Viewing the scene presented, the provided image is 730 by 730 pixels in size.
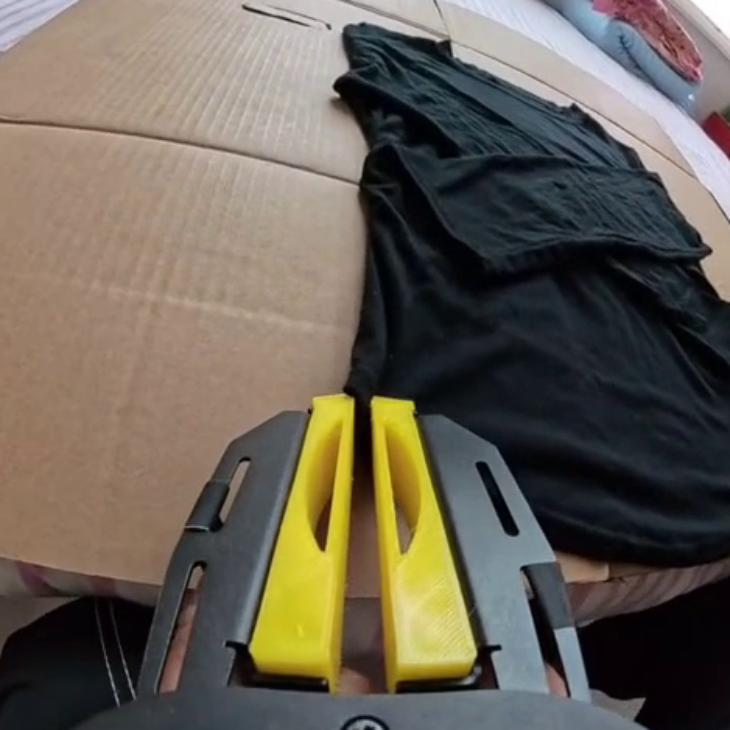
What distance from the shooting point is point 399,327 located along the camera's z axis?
32.7cm

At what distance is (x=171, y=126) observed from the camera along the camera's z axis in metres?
0.371

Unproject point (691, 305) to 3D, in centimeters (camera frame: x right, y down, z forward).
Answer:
(50.2, -9.9, 56.8)

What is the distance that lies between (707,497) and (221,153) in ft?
2.052

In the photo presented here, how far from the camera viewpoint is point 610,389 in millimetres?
407

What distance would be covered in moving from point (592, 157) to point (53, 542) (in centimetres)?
91.7

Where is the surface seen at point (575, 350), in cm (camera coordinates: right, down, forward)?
(20.7, -1.6, 40.6)

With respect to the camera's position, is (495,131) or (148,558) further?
(495,131)

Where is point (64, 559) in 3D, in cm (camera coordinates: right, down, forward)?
(-16.0, 10.1, 18.6)

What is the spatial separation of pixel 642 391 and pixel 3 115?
2.394 feet

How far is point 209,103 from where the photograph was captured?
409 mm

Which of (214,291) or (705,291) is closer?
(214,291)

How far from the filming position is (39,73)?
1.165 ft

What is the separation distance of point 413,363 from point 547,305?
7.33 inches

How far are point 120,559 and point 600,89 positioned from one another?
5.208ft

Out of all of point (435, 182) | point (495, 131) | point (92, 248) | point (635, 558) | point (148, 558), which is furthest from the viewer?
point (495, 131)

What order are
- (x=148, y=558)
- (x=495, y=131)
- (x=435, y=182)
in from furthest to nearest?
(x=495, y=131)
(x=435, y=182)
(x=148, y=558)

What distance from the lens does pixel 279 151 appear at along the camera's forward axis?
0.402 m

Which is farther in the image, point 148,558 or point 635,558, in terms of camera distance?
point 635,558

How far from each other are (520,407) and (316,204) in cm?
24.7

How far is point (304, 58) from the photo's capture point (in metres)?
0.534

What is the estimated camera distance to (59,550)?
18.7cm

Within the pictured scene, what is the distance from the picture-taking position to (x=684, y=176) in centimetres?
103.0
